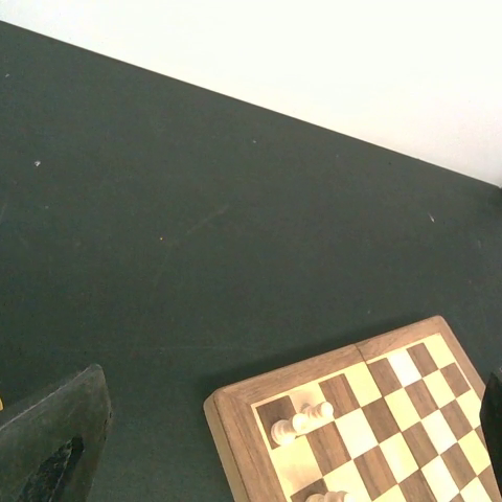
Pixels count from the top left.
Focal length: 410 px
Query: Does the end effector need a leftward or rightward shift to align with the board at (401, 439)?
Result: Right
Query: how far do I still have to push forward to be even with the board at (401, 439)
Result: 16.7 cm
Query: Seen from my wrist camera, is the board at (401, 439) above or below my line, and how far?
Result: 21.3 cm down
